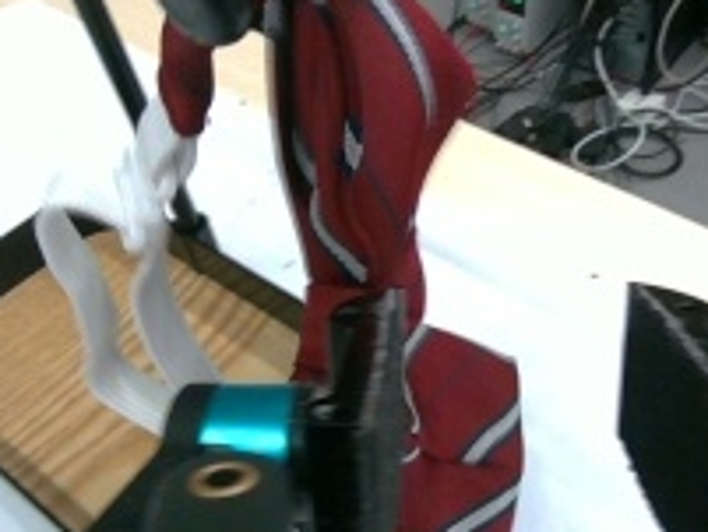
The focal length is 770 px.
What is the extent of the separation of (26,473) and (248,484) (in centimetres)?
20.7

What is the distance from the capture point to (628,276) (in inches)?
12.00

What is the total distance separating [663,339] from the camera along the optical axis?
0.09 meters

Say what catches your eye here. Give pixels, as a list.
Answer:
- white strap [103,315]
- tie [371,114]

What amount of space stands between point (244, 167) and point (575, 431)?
0.19 meters

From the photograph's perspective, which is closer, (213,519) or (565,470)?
(213,519)

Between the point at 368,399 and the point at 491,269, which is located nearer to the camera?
the point at 368,399

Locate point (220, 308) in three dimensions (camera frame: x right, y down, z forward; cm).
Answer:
(-4.7, 1.6, 28.2)

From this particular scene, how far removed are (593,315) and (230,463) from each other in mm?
224

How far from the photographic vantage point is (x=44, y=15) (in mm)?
474

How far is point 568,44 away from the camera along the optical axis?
1516 mm

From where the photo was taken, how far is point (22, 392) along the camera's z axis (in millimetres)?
268

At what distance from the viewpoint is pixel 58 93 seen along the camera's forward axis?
0.41 meters

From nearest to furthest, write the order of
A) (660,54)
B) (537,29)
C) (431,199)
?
1. (431,199)
2. (660,54)
3. (537,29)

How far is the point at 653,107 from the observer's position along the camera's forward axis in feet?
4.56

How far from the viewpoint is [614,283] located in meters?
0.28

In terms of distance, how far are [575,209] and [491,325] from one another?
9.2 centimetres

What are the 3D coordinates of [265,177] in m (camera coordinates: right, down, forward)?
(-0.037, -0.038, 0.346)
